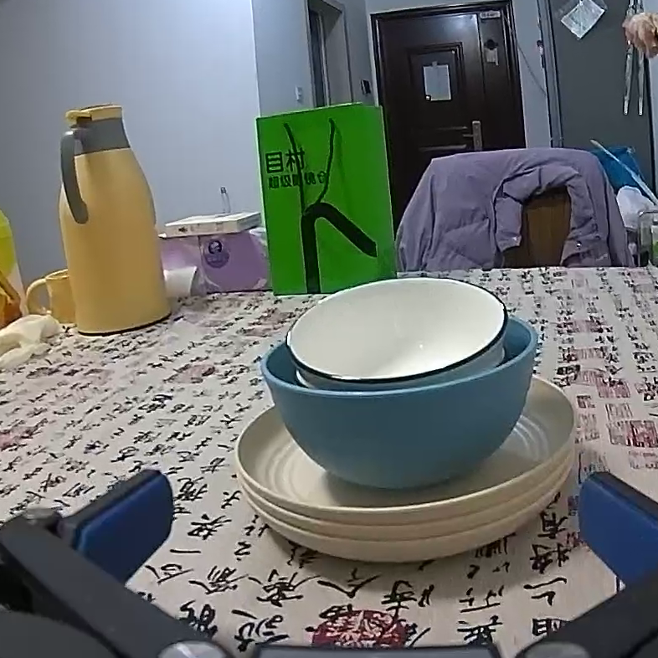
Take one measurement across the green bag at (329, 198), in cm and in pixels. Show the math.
Real span ≈ 19.2 cm
Edges: (263, 205), (390, 193)
Apparent span = √((390 - 263)² + (205 - 193)²) = 128 px
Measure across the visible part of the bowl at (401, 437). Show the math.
Real span ≈ 12.2 cm
Edges: (283, 422), (526, 396)
Apparent span = √((526 - 283)² + (422 - 396)²) = 244 px
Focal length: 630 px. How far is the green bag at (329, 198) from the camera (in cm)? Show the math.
Depth = focal length · real span / apparent span = 630 · 19.2 / 128 = 94.5 cm
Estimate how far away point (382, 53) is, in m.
4.96
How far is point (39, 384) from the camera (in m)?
0.63
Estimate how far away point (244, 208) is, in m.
3.24
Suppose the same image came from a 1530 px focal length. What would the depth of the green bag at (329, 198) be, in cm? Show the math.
Depth = focal length · real span / apparent span = 1530 · 19.2 / 128 = 229.5 cm
